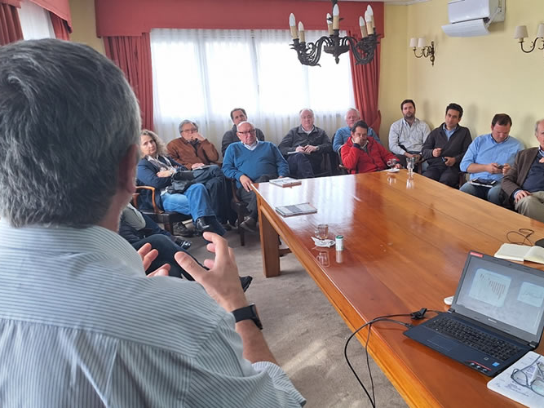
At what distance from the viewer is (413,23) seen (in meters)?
5.56

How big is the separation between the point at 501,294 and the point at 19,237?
1205mm

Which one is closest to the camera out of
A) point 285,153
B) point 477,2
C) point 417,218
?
point 417,218

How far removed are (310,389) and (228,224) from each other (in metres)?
2.66

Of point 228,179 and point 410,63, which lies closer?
point 228,179

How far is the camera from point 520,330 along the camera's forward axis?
3.66ft

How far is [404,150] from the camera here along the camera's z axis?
5.20m

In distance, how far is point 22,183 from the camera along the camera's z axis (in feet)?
1.87

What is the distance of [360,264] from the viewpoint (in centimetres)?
169

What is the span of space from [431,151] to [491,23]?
4.68ft

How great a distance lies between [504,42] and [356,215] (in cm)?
317

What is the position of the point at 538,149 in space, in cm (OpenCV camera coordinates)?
(219, -45, 334)

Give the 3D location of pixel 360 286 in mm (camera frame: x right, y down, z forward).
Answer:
(326, 300, 1504)

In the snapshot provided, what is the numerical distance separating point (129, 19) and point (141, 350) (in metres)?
5.06

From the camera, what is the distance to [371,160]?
446 centimetres

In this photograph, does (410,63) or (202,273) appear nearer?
(202,273)

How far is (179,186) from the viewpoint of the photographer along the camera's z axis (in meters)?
3.81

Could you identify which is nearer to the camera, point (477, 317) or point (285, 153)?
point (477, 317)

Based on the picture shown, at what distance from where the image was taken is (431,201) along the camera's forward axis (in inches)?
99.1

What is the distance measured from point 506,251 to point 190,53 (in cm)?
444

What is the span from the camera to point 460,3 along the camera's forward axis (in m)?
4.36

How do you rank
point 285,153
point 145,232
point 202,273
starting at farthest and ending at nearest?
point 285,153
point 145,232
point 202,273

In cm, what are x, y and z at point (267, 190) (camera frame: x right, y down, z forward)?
(-3, -10, 307)
